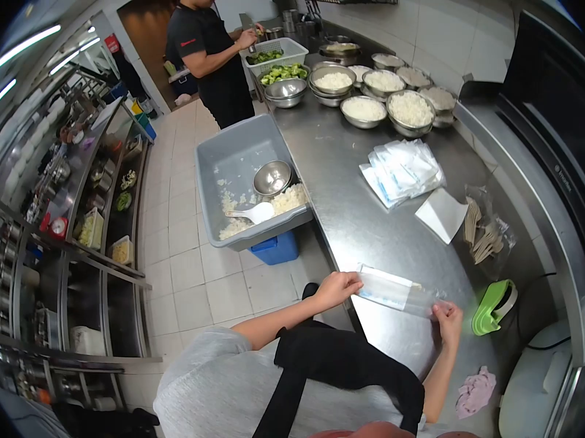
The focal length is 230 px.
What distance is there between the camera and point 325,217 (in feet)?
1.971

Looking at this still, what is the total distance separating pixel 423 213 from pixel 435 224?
0.150ft

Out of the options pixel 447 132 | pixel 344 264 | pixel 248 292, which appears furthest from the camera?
pixel 248 292

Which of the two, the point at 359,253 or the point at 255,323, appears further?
the point at 359,253

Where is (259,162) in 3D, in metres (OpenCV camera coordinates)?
(-0.162, -0.280, 1.079)

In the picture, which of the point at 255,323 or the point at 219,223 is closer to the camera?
the point at 255,323

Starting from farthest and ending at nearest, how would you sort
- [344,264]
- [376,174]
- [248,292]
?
[248,292] → [376,174] → [344,264]

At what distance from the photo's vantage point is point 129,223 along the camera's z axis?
158.5 centimetres

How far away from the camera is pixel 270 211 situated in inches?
32.33

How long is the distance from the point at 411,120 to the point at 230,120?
1.067m

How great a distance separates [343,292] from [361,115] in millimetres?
577

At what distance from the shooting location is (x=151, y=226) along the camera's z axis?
171.0 centimetres

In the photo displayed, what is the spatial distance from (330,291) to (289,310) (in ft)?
0.296

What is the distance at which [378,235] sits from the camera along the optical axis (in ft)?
1.812

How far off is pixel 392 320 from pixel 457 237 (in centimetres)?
29.9

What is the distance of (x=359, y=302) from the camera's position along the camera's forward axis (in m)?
0.485

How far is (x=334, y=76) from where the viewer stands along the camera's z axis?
73.6cm

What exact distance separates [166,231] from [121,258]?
45.9 centimetres

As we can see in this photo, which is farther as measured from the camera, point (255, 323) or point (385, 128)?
point (385, 128)

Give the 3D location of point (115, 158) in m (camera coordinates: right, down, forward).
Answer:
(-1.638, -0.574, 1.541)

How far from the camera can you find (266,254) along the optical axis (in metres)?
1.239

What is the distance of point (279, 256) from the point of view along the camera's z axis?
1.264 metres

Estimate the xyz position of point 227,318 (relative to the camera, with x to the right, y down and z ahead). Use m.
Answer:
(-0.420, 0.626, 1.289)
